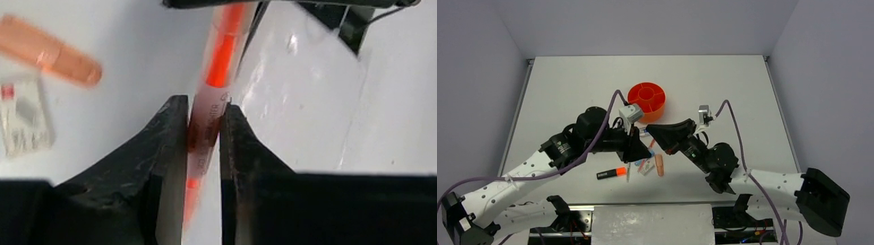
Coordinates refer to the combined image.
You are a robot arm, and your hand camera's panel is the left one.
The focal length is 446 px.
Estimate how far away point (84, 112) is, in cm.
35.3
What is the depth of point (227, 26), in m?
0.115
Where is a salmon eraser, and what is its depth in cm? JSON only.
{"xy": [43, 51], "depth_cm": 33.7}
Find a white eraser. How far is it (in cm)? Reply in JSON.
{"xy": [24, 115], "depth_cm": 31.9}
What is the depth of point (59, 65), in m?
0.341
